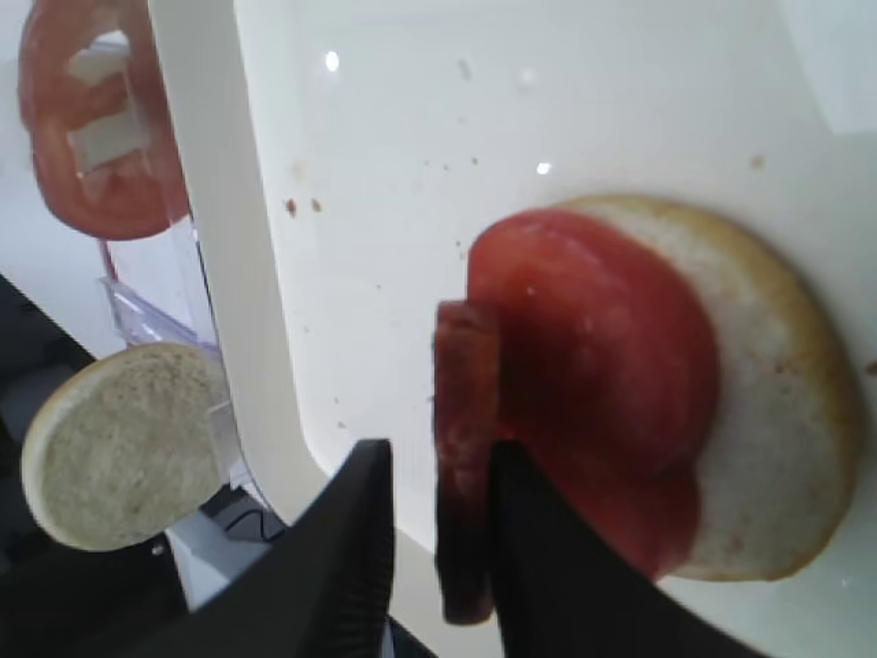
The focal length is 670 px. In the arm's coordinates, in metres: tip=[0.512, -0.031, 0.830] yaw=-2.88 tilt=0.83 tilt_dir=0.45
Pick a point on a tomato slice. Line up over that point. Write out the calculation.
Tomato slice: pixel (603, 413)
Going straight down, the gripper lands at: (537, 384)
Gap right in the picture ≈ 0.016 m
Gap up in the picture ≈ 0.001 m
Picture right, in the arm's axes = (cos(yaw), sin(yaw)) = (cos(-2.88), sin(-2.88)) = (-0.966, -0.259)
Picture up, in the arm's axes = (-sin(yaw), cos(yaw)) = (0.259, -0.966)
Move = gap right × picture right + gap up × picture up = 0.016 × (-0.966, -0.259) + 0.001 × (0.259, -0.966) = (-0.015, -0.005) m
Target = tip + move = (0.512, -0.031) + (-0.015, -0.005) = (0.497, -0.036) m
Distance to move = √((-0.015)² + (-0.005)²) = 0.016 m
Lined up before moving (within 0.02 m)? 0.016 < 0.02, so yes
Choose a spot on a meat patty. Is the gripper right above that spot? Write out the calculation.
Meat patty: pixel (466, 459)
Going straight down, the gripper lands at: (537, 384)
Gap right in the picture ≈ 0.016 m, ignoring height (the point only appears left of the landing spot because of the viewpoint)
Gap up in the picture ≈ 0.013 m, ignoring height (the point only appears below the landing spot because of the viewpoint)
Picture right, in the arm's axes = (cos(yaw), sin(yaw)) = (cos(-2.88), sin(-2.88)) = (-0.966, -0.259)
Picture up, in the arm's axes = (-sin(yaw), cos(yaw)) = (0.259, -0.966)
Move = gap right × picture right + gap up × picture up = 0.016 × (-0.966, -0.259) + 0.013 × (0.259, -0.966) = (-0.012, -0.017) m
Target = tip + move = (0.512, -0.031) + (-0.012, -0.017) = (0.500, -0.048) m
Distance to move = √((-0.012)² + (-0.017)²) = 0.021 m
Lined up (within 0.02 m)? 0.021 ≥ 0.02, so no
